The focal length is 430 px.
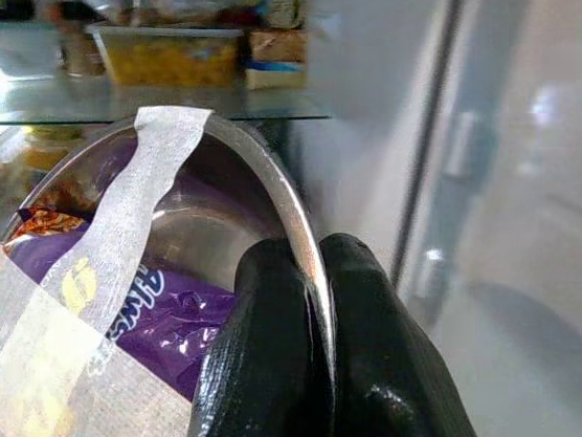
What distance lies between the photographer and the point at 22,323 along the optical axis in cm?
12.6

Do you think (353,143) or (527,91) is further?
(353,143)

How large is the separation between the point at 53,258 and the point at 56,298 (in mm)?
16

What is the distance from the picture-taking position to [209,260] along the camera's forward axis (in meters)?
0.144

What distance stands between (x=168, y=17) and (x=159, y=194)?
0.389 meters

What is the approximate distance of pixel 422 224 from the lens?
10.47 inches

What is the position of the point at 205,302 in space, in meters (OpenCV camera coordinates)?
(-0.023, 0.023, 0.113)

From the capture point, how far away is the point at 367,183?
0.347 metres

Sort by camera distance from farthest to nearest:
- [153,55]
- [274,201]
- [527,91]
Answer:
[153,55], [527,91], [274,201]

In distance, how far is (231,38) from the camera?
0.458 meters

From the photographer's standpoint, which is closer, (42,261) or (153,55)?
(42,261)

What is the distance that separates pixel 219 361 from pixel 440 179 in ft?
0.697

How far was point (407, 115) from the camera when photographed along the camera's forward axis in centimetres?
28.5

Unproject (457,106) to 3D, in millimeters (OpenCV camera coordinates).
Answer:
(88, -59, 228)

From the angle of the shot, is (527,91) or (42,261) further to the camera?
(527,91)

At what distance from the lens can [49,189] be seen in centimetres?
16.1

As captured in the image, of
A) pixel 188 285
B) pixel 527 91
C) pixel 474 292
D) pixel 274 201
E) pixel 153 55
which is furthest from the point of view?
pixel 153 55

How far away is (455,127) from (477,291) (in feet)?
0.285

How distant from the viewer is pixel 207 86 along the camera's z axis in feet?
1.590

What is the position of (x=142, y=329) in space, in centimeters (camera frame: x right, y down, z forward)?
(-3.8, 2.9, 10.7)

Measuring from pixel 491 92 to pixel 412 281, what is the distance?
0.125m

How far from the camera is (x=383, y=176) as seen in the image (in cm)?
32.0

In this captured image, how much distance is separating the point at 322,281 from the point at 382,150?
26.3cm
